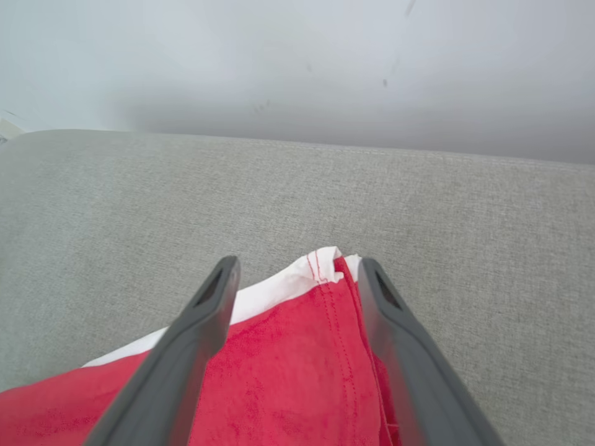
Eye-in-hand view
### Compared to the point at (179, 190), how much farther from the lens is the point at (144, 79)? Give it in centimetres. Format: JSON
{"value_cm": 22.4}

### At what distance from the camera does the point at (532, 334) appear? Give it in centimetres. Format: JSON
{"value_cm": 15.4}

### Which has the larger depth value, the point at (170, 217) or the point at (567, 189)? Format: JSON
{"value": "point at (170, 217)"}

